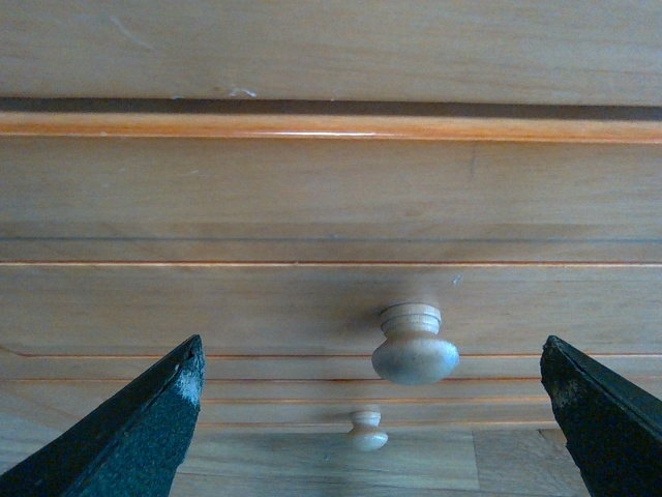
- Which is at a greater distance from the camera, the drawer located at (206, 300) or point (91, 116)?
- the drawer located at (206, 300)
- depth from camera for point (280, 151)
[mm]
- 71 mm
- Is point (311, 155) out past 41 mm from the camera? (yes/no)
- yes
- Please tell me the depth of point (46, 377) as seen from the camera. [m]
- 0.176 m
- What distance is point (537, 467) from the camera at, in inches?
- 15.8 in
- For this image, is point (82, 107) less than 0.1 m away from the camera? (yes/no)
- yes
